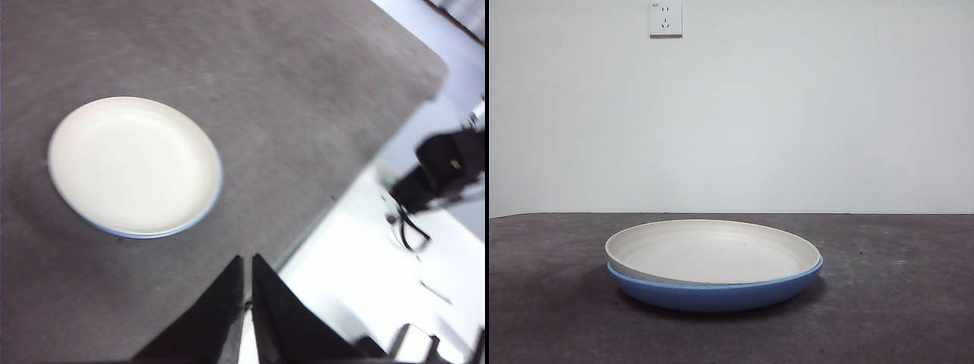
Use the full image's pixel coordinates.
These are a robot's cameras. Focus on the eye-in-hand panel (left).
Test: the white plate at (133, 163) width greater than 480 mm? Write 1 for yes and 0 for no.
0

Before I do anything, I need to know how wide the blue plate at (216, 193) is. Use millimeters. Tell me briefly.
I'd put it at 218 mm.

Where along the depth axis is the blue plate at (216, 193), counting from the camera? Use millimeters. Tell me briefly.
Its depth is about 472 mm.

